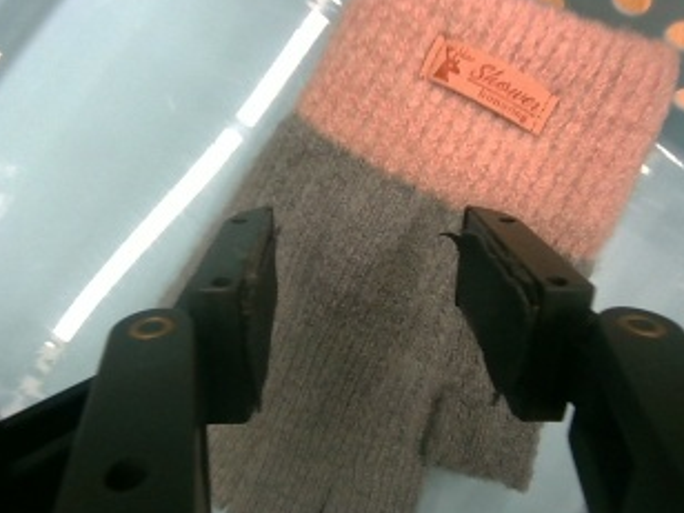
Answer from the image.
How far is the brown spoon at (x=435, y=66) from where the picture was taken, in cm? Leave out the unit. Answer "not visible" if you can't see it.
not visible
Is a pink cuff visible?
yes
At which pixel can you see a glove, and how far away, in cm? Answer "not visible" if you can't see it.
(x=389, y=356), 14.2 cm
